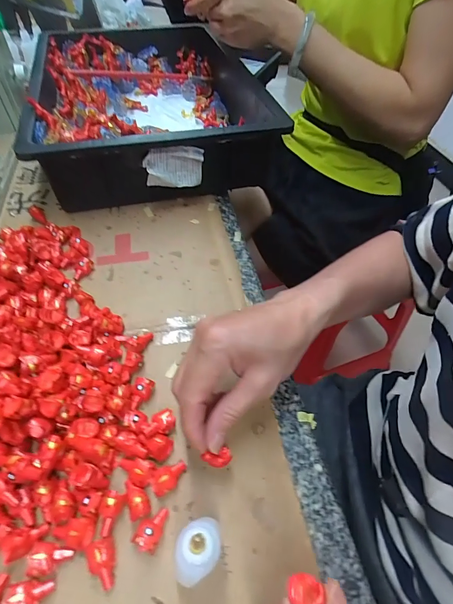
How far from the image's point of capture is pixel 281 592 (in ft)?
0.681

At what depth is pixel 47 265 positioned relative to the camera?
0.362 m

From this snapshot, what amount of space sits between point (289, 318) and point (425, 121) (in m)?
0.420

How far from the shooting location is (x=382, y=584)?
0.979ft

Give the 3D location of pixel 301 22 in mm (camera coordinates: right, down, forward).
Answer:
(100, -373, 452)

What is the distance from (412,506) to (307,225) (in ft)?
1.546

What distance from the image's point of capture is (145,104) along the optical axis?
1.982 ft

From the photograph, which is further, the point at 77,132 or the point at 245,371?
the point at 77,132

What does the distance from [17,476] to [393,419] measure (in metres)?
0.304

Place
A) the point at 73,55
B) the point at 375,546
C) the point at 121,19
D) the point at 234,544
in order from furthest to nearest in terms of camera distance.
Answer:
the point at 121,19, the point at 73,55, the point at 375,546, the point at 234,544

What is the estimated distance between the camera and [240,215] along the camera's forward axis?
2.188 feet

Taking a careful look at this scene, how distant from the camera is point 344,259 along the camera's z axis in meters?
0.332

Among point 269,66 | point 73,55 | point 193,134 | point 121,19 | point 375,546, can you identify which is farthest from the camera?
point 269,66

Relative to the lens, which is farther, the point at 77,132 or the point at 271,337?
the point at 77,132

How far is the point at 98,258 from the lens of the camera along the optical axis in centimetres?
38.5

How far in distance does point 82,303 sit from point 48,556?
0.654ft

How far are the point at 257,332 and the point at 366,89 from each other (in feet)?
1.363

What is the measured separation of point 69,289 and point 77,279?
0.020 m

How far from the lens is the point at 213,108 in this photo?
22.57 inches

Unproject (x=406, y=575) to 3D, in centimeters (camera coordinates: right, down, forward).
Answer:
(15.1, 23.0, 28.5)

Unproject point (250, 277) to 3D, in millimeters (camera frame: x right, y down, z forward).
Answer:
(26, -27, 379)

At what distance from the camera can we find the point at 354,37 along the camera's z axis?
1.543ft

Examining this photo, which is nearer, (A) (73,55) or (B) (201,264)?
(B) (201,264)
